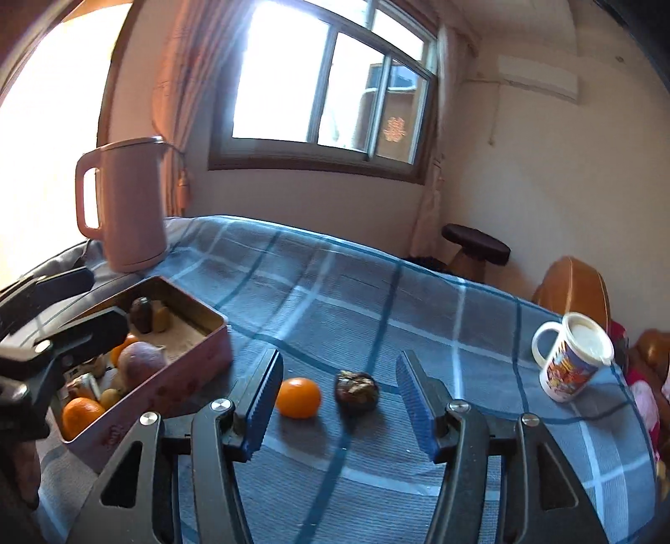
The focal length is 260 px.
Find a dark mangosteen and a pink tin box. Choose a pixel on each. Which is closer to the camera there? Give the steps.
Dark mangosteen: pixel (356, 391), depth: about 21.0 cm
Pink tin box: pixel (176, 377), depth: about 17.2 cm
Comparison: 17.2 < 21.0
Answer: pink tin box
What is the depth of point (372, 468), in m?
0.167
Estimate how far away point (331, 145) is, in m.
1.476
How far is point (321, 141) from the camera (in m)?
1.407
